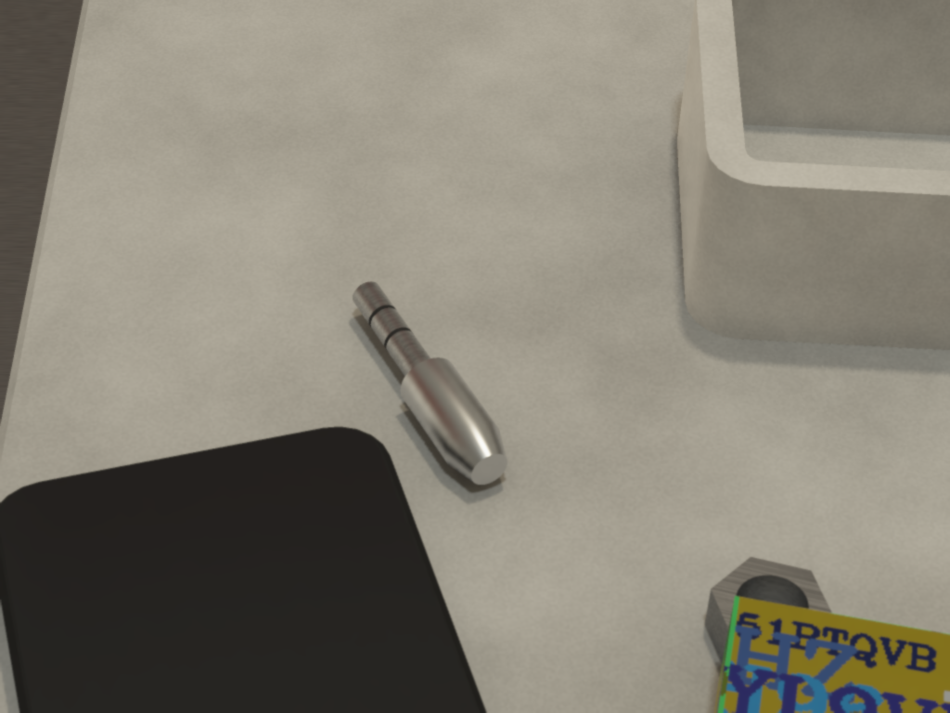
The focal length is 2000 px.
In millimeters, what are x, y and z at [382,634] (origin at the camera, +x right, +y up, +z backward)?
(-16, -49, -350)

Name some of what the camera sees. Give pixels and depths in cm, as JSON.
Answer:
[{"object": "plug", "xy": [436, 394], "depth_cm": 39.0}]

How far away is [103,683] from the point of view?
0.340 metres

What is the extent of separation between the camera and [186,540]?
364 mm

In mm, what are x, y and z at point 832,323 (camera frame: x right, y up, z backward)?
(74, 7, -417)

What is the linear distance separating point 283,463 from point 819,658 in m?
0.110

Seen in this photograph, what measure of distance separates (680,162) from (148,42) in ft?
0.445

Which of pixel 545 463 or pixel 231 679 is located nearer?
pixel 231 679

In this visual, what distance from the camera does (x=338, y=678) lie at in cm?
34.3

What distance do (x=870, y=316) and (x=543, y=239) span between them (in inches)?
2.93

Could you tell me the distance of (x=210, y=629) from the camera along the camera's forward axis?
1.147ft

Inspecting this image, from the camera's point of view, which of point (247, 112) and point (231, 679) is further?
point (247, 112)

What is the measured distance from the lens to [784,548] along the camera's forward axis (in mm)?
379

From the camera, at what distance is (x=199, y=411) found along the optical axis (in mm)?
400

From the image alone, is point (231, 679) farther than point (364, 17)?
No

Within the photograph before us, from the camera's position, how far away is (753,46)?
456 mm

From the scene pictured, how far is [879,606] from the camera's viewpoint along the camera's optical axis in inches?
14.54
